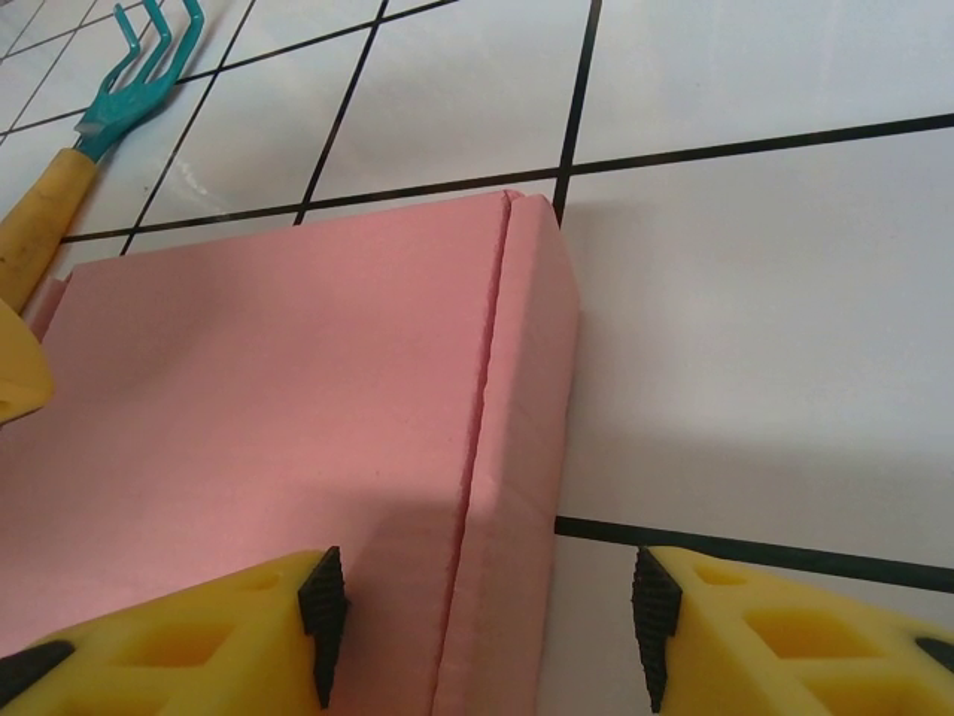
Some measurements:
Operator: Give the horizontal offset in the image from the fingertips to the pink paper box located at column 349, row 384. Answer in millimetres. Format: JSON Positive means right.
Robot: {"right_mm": -26}
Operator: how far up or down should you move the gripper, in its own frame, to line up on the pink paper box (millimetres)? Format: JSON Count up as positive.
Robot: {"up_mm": 20}
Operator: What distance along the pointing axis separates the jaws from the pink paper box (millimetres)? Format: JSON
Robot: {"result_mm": 29}
